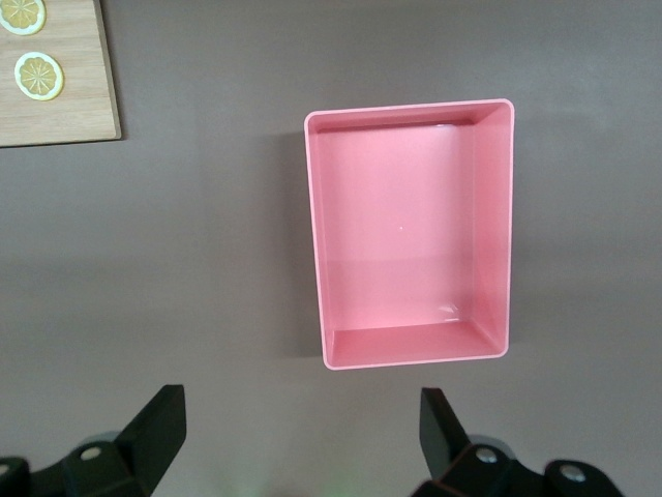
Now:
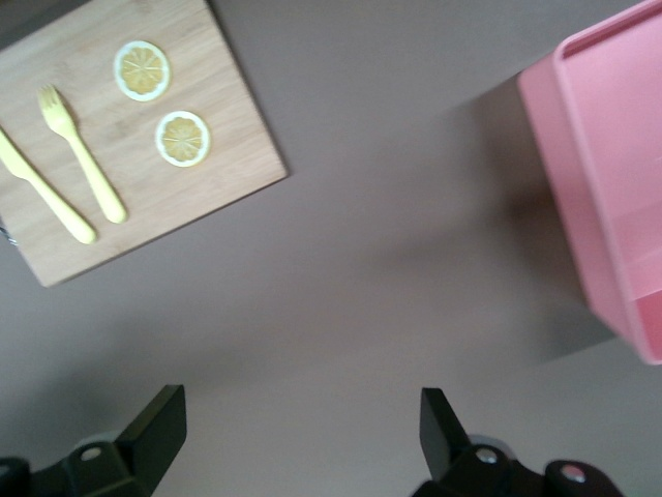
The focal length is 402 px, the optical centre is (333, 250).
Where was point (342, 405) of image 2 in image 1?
[112, 342]
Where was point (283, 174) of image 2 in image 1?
[116, 136]
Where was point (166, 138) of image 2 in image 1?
[24, 69]
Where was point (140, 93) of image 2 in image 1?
[11, 25]
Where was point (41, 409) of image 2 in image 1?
out of view
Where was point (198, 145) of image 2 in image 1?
[50, 86]
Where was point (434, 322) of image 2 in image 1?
[205, 297]
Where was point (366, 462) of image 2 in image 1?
[119, 398]
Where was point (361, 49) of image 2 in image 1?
[206, 65]
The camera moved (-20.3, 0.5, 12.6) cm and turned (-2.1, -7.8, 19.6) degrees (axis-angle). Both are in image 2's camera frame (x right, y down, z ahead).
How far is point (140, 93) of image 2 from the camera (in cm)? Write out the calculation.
In image 1: (11, 25)
Lens distortion: small
Corrected for the turn = (11, 25) rotated by (2.1, 7.8, -19.6) degrees = (36, 132)
Disparity in x = 36 - 140 = -104 px
Pixels from centre = 36 - 333 = -297 px
Depth = (focal length * move right - pixels from centre * move ahead) / disparity = (402 * (-20.3) - (-297) * 12.6) / (-104) = (-8160.6 - (-3742.2)) / (-104) = -4418.4 / (-104) = 42.5 cm
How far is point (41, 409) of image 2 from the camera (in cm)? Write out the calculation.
In image 1: out of view, so can't triangulate
Depth ≈ 54.3 cm
